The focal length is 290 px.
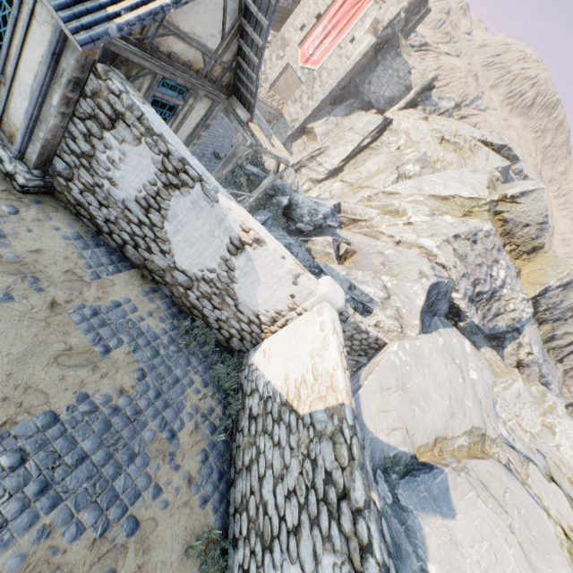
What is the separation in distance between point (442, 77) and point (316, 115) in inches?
1747

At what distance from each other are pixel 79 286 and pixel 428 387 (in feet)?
26.0

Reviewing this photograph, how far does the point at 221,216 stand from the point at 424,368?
6.02 meters

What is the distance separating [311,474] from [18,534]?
12.4 ft

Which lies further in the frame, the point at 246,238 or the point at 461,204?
the point at 461,204

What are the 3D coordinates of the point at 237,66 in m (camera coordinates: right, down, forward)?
(-1.25, -5.65, 7.36)

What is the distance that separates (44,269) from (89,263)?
2.72 ft

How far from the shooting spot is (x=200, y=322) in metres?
7.08

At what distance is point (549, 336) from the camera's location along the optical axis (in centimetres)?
2061

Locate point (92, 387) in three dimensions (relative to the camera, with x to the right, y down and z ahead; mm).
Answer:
(-3290, 1710, 4863)

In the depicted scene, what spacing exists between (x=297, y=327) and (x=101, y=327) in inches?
154

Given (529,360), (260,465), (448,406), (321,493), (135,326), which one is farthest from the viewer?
(529,360)

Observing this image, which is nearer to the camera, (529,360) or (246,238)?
(246,238)

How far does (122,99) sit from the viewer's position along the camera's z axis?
504 cm

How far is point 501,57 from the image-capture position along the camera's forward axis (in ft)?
253

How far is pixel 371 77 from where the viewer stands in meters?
33.4

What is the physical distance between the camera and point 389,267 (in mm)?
11977

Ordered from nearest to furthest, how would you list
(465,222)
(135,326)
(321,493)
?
(321,493) → (135,326) → (465,222)

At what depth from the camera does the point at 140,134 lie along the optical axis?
528 cm

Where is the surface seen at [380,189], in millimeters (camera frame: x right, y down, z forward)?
(7894, -8196, 24172)

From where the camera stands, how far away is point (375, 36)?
1168 inches

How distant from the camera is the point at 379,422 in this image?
222 inches
